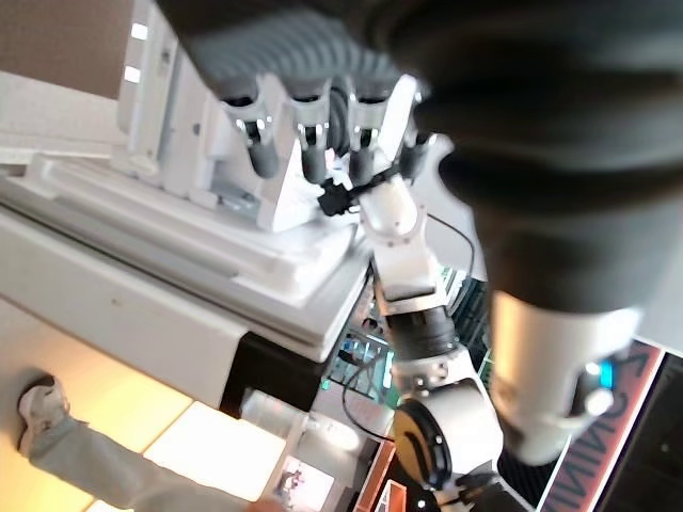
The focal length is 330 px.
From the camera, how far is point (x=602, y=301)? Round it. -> Approx. 7 cm.
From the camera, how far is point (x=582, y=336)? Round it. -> Approx. 8 cm.
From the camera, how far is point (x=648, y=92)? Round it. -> Approx. 4 cm.
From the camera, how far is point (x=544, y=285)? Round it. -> Approx. 7 cm.
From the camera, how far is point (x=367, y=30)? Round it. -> Approx. 6 cm.
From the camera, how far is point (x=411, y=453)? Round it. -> Approx. 30 cm.
